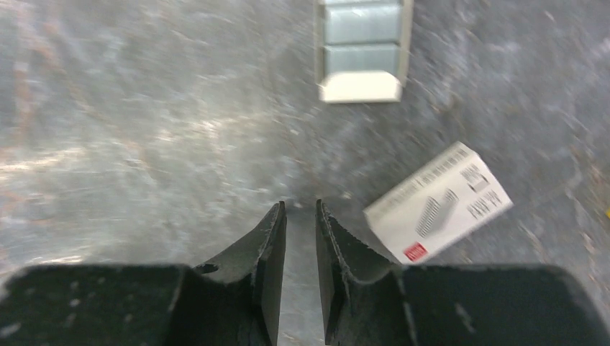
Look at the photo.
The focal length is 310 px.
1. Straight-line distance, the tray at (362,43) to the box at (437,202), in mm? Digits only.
72
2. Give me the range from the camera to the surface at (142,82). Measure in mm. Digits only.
136
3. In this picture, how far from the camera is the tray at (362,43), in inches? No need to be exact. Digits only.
4
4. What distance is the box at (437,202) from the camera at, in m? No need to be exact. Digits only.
0.13
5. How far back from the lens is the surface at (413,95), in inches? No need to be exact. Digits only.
5
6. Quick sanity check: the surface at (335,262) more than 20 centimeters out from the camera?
no
